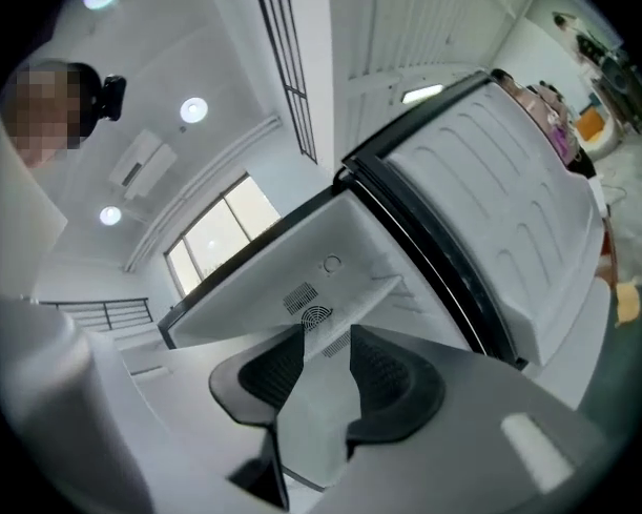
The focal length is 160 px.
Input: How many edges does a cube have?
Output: A cube has twelve edges.
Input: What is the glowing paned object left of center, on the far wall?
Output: It is a window.
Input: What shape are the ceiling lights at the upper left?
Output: They are round.
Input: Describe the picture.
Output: A fisheye view over black gripper jaws shows an open white fridge-like compartment with a dark-edged door, in a bright white room with people at the edges.
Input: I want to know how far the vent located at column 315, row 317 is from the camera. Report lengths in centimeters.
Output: 38.1 centimetres.
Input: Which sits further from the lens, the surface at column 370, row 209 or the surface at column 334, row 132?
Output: The surface at column 334, row 132.
